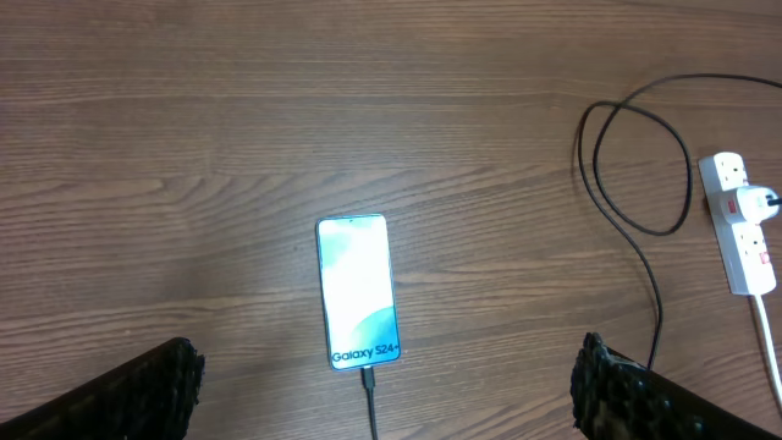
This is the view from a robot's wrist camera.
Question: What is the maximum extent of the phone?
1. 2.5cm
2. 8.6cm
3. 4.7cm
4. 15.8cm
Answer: 4. 15.8cm

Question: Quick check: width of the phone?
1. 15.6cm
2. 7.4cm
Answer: 2. 7.4cm

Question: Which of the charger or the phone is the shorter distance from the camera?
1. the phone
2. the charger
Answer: 1. the phone

